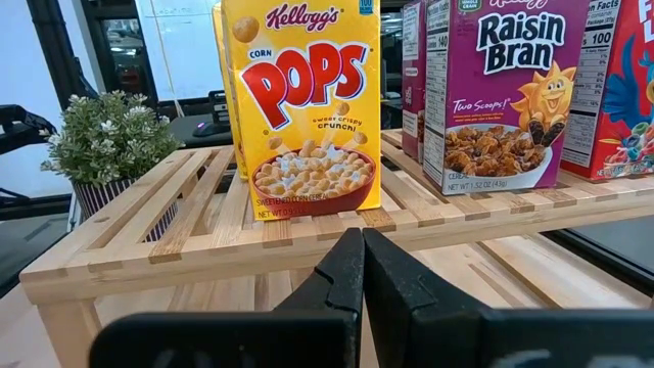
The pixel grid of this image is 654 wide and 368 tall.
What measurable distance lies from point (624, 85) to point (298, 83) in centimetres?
18.8

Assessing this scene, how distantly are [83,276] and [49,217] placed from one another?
0.724 meters

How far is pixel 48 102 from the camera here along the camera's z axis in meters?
2.825

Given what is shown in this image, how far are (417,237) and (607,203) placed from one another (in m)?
0.118

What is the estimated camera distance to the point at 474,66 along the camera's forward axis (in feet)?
0.579

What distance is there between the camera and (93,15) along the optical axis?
364.0cm

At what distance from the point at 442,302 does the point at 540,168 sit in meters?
0.178

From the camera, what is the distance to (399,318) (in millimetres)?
65

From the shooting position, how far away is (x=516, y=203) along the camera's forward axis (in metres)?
0.187

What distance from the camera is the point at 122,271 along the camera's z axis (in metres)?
0.154

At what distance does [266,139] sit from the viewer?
0.556ft

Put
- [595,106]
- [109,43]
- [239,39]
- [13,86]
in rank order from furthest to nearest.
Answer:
[109,43] → [13,86] → [595,106] → [239,39]

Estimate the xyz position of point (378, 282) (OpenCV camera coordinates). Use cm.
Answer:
(1.1, 2.4, 8.1)

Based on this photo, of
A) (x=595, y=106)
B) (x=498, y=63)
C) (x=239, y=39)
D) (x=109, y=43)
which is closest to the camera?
(x=239, y=39)

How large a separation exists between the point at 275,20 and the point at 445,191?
134 millimetres

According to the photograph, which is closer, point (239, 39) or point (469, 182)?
point (239, 39)

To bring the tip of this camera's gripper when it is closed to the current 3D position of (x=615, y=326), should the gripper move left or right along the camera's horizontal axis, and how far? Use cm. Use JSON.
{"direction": "right", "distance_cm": 1.9}

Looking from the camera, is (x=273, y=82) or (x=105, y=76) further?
(x=105, y=76)

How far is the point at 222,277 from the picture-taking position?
0.541 feet

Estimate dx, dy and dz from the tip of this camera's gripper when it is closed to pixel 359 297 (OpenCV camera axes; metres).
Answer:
(-0.005, 0.003, -0.046)

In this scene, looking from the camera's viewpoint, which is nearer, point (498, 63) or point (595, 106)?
point (498, 63)

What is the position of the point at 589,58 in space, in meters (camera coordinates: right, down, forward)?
(0.154, -0.076, 0.196)

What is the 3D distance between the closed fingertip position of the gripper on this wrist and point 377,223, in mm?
67

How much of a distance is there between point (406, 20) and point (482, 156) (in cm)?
12.6

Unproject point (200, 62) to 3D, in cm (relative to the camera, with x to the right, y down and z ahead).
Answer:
(-145.8, -135.4, 363.2)

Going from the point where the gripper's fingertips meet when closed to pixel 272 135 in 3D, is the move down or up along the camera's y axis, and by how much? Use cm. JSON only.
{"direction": "up", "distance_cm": 4.4}

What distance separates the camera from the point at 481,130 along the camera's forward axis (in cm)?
18.9
